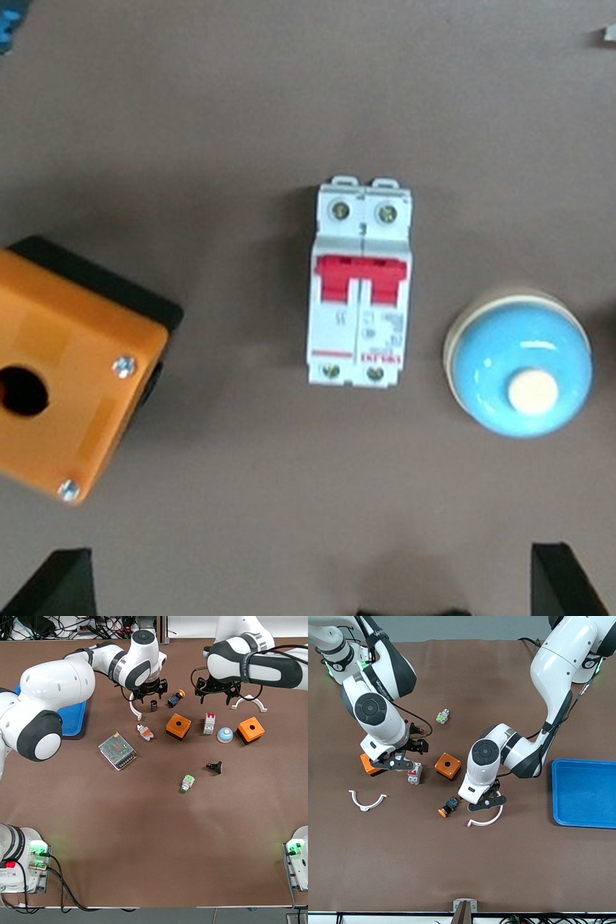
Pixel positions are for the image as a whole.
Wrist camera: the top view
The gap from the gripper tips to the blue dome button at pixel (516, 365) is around 6 in.
